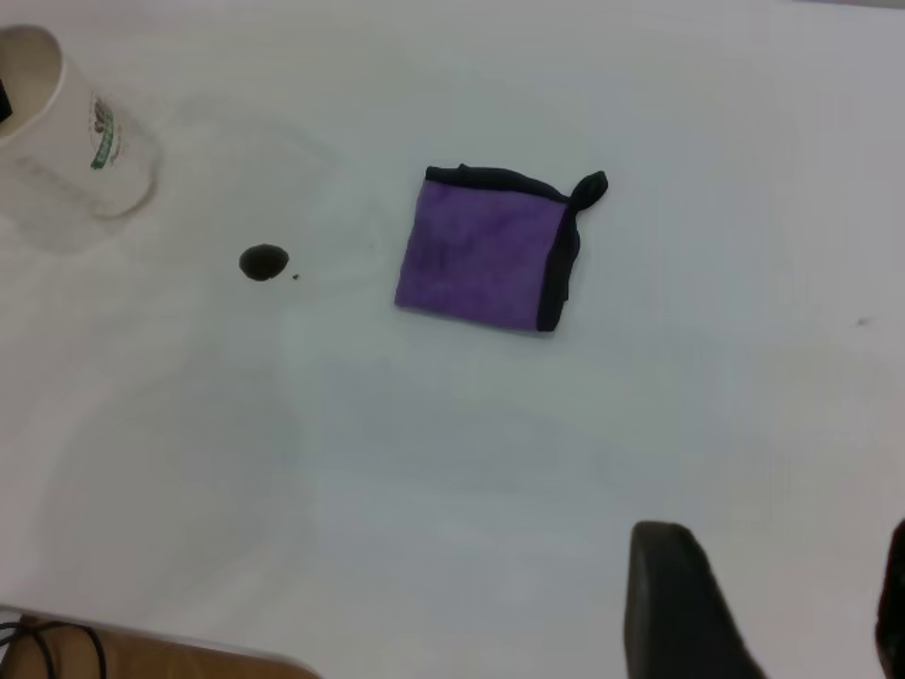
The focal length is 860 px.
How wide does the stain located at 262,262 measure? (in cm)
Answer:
3.0 centimetres.
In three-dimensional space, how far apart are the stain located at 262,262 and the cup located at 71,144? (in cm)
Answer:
14.0 centimetres.
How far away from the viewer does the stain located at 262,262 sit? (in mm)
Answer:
598 millimetres.
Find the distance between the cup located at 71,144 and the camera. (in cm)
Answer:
55.9 centimetres.
